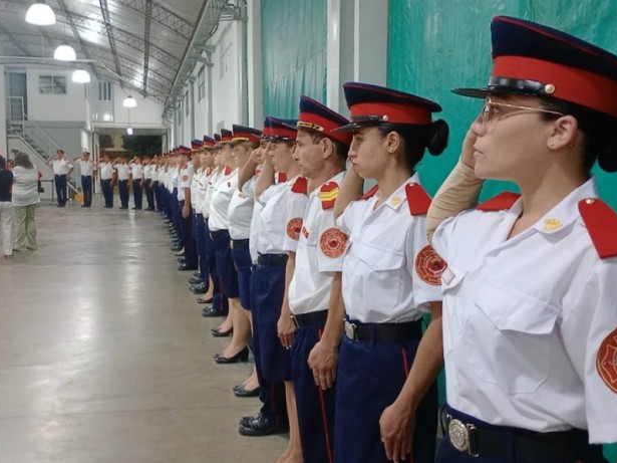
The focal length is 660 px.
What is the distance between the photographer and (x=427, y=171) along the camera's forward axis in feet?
11.2

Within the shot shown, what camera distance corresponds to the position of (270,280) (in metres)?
3.12

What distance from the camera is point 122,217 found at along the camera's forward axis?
16.2 meters

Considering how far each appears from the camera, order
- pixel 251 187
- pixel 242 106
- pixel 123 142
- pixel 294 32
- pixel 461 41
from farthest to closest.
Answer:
pixel 123 142
pixel 242 106
pixel 294 32
pixel 251 187
pixel 461 41

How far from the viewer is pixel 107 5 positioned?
14.8 meters

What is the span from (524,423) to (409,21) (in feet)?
9.24

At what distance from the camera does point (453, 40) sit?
3.00 metres

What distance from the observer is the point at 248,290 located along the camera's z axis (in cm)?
388

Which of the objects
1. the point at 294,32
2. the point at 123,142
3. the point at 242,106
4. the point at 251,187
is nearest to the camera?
the point at 251,187

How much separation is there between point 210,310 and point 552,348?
496 centimetres

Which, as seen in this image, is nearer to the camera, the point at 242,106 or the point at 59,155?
the point at 242,106

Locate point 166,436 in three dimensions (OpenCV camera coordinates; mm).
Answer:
(-714, 1025, 3303)

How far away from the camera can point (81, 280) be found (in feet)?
24.7

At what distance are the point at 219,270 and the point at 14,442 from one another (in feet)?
6.74

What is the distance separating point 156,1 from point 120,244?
5.24m

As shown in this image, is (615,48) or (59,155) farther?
(59,155)

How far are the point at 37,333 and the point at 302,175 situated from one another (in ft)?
10.7

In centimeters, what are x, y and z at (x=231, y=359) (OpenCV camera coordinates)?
(-53, 87, 453)

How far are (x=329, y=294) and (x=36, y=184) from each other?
7.90 metres

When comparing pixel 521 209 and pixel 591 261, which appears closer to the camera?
pixel 591 261

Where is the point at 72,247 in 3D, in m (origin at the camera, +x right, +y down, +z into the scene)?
(-3.72, 0.25, 10.37)

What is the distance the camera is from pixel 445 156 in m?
3.15

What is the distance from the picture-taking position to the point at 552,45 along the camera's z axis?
1158 mm
